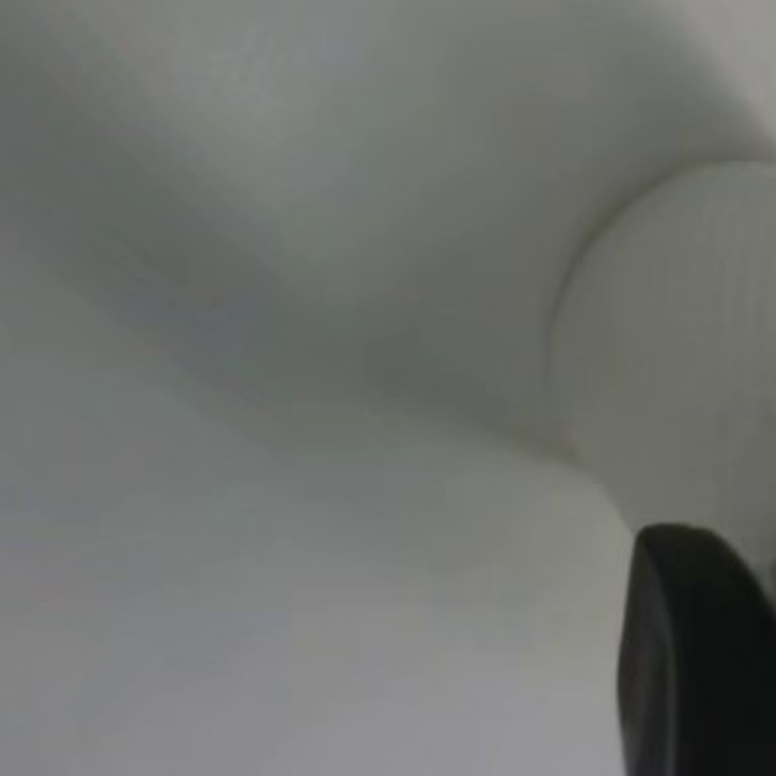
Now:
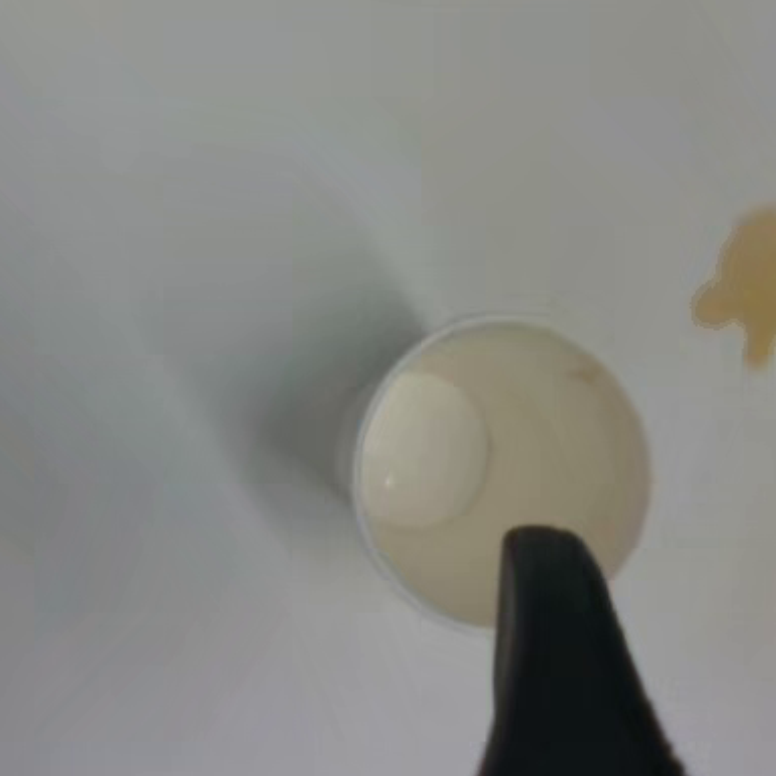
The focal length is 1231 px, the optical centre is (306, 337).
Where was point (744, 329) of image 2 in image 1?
out of view
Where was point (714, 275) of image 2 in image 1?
out of view
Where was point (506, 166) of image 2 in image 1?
out of view
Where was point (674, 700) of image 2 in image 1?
out of view
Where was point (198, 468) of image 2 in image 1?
[212, 438]
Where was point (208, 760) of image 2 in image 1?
out of view
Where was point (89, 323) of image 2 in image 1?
out of view
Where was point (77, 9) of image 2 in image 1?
out of view
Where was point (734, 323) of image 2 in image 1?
out of view
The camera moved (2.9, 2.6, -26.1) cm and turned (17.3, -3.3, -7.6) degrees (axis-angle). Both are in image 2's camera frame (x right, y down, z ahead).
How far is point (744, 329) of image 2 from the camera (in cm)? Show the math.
Same point in image 1: out of view, so can't triangulate
Estimated depth ≈ 47.7 cm
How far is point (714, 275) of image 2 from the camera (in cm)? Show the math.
Same point in image 1: out of view, so can't triangulate
Estimated depth ≈ 47.5 cm
